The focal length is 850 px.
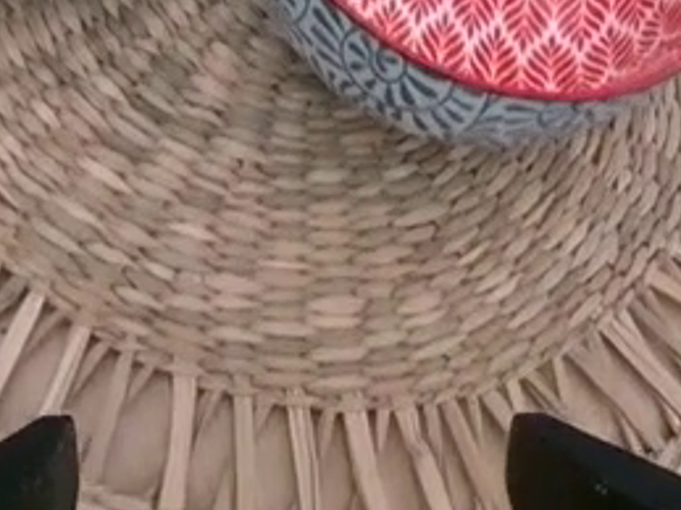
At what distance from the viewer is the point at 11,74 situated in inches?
8.54

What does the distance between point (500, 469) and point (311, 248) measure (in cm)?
7.4

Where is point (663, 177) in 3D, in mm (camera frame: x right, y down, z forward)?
(92, -22, 263)

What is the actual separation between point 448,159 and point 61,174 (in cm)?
10.5

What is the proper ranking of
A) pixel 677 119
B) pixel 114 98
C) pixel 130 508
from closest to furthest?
1. pixel 130 508
2. pixel 114 98
3. pixel 677 119

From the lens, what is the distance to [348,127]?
0.781 feet

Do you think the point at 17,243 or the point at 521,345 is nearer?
the point at 17,243

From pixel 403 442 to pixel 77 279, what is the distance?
0.298 feet

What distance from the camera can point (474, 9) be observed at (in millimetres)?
250

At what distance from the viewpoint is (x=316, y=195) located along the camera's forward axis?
0.230 m

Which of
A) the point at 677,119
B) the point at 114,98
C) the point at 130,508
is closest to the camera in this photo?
the point at 130,508

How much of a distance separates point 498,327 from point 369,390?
1.60 inches

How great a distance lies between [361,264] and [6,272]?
0.091m

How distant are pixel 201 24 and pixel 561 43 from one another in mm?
99

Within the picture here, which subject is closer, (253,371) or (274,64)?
(253,371)

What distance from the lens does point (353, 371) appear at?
0.217m

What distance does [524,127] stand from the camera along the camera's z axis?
197 mm

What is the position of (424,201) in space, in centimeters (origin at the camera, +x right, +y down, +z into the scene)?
(2.2, -1.4, 23.8)

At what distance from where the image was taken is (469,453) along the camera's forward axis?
218 millimetres

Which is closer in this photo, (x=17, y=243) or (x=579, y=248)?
(x=17, y=243)

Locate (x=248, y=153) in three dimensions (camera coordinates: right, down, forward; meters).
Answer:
(-0.025, -0.027, 0.228)

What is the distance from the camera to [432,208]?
23.7 centimetres

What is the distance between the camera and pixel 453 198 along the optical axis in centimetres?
24.1
